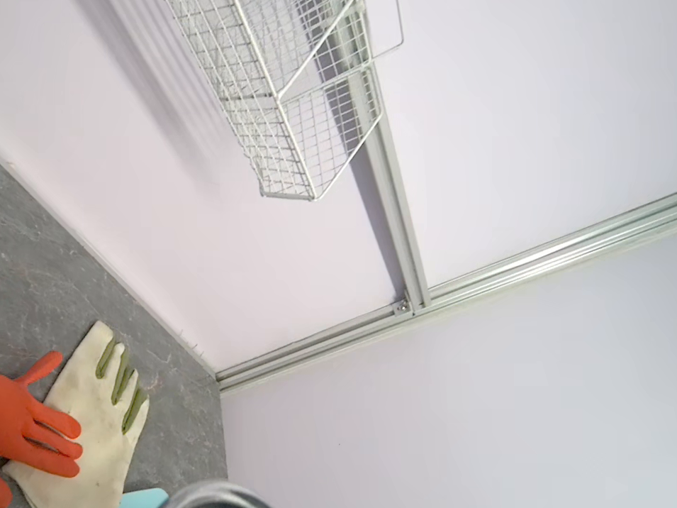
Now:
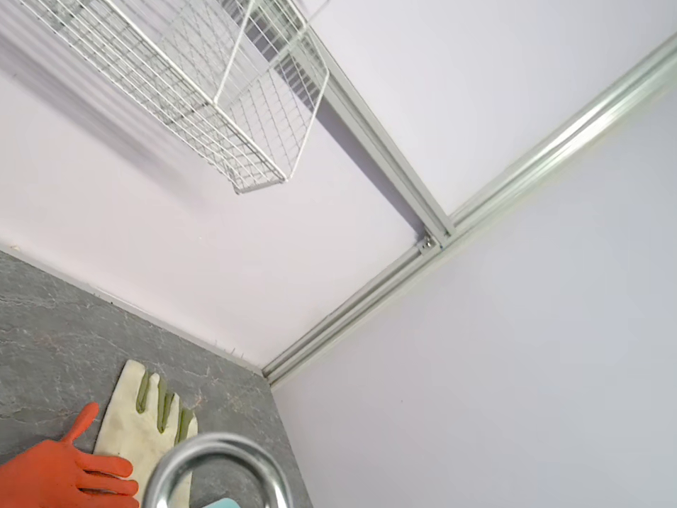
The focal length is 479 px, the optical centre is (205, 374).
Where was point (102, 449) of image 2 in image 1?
[53, 402]
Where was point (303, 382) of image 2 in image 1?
[251, 397]
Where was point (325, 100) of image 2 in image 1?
[366, 140]
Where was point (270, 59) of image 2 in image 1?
[325, 80]
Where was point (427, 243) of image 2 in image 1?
[402, 306]
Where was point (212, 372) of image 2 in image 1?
[172, 361]
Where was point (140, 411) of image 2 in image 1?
[99, 376]
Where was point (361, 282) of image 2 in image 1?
[332, 321]
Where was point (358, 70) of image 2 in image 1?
[399, 123]
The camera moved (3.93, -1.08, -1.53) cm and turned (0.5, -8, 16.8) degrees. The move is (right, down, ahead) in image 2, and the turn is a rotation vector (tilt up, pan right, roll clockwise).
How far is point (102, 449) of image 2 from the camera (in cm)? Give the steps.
Same point in image 1: (53, 402)
Lens distortion: small
With the camera's turn undone = (53, 402) rotated by (-0.5, 8, -16.8) degrees = (137, 437)
Shift in x = 137 - 102 = 35 px
Pixels from centre = 137 - 205 = -68 px
Depth = (focal length * move right - pixels from centre * move ahead) / shift = (479 * 3.93 - (-68) * (-1.53)) / 35 = (1882.47 - 104.04) / 35 = 1778.43 / 35 = 50.8 cm
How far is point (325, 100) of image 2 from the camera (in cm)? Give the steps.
Same point in image 1: (366, 140)
Lens distortion: small, but non-square pixels can throw off triangulation
Estimated depth ~ 57.6 cm
